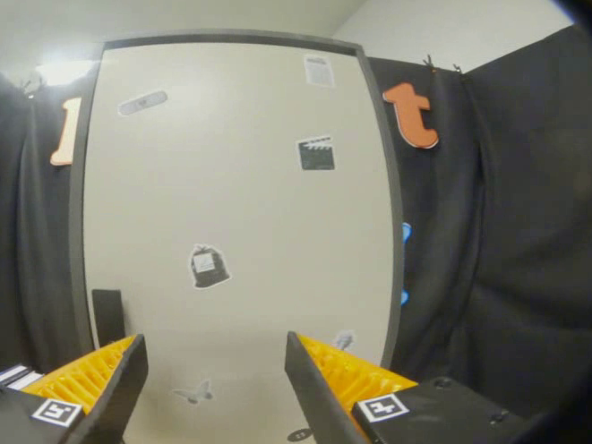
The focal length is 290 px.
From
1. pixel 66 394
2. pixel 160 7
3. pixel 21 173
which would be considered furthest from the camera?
pixel 160 7

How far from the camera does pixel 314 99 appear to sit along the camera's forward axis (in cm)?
31.2

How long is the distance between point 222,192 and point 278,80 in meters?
0.167

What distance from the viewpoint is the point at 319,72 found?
12.57 inches

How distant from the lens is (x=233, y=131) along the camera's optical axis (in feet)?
0.927

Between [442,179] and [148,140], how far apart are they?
65.6cm

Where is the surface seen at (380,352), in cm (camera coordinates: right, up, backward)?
(11.3, -17.9, -32.0)

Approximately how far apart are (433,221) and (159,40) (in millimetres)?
683

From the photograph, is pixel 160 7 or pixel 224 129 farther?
pixel 160 7

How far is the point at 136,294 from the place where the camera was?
0.246 meters

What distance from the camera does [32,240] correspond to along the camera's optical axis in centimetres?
60.8

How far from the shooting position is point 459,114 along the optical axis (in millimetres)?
664

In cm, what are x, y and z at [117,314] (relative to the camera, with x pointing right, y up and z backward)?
(-15.6, -10.0, -21.8)

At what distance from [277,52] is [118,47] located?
0.199 meters

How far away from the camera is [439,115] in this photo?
670mm

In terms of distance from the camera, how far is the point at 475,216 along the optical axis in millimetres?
638

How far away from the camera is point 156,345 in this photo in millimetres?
248

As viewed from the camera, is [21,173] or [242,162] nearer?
[242,162]

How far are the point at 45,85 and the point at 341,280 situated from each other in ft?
3.822

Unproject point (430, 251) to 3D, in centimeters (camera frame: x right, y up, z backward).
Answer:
(33.6, -8.2, -66.8)

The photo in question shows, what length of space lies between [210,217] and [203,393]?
0.739 ft

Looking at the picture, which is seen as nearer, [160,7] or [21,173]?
[21,173]

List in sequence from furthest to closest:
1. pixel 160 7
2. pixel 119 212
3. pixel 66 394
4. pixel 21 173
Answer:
pixel 160 7 → pixel 21 173 → pixel 119 212 → pixel 66 394
